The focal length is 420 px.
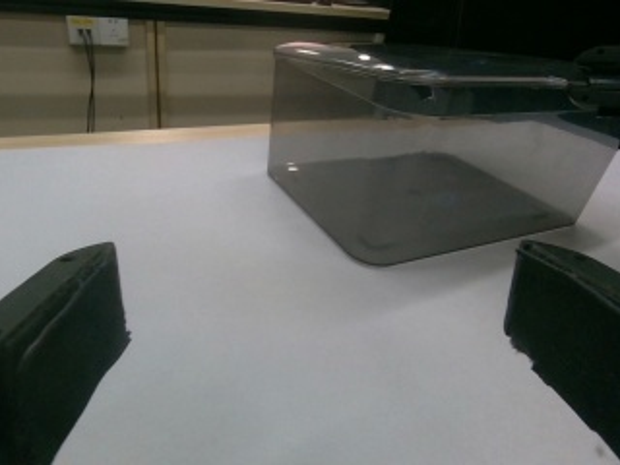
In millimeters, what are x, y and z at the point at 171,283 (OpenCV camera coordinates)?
(-77, 29, 228)

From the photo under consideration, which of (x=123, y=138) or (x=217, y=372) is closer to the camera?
(x=217, y=372)

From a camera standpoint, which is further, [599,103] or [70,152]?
[70,152]

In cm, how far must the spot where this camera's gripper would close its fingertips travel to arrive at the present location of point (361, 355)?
10.8

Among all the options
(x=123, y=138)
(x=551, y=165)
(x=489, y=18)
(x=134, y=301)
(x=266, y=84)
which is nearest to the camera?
(x=134, y=301)

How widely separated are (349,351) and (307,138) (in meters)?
0.156

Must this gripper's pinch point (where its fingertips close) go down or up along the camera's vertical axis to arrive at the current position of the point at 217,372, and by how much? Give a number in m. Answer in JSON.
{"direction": "down", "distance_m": 0.055}

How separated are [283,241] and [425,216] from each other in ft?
0.297

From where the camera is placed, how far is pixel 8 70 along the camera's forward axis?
1.128 m

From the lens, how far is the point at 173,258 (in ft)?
0.811

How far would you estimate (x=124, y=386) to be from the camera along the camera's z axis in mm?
170

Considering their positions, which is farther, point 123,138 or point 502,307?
point 123,138

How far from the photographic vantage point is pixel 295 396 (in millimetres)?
180

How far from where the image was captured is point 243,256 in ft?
0.849

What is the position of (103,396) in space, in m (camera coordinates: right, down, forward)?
(-0.084, 0.067, 0.164)

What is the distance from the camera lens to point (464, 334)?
0.231m

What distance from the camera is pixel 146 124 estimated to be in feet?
4.712

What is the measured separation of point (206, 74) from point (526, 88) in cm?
140.9

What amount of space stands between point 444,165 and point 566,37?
122.1 centimetres

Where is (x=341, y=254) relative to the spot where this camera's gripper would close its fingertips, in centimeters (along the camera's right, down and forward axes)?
(2.1, 0.7, 16.4)

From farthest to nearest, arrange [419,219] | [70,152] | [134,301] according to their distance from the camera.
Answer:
[70,152]
[419,219]
[134,301]

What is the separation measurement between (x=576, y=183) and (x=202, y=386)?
0.992 ft

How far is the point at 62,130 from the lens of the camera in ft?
4.224

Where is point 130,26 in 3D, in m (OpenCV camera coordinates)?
(-0.554, -0.638, 1.248)

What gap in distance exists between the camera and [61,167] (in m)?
0.325

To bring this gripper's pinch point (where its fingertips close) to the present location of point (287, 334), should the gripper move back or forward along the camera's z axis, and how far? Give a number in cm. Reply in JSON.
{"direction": "forward", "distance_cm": 9.6}

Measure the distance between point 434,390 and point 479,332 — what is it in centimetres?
5.5
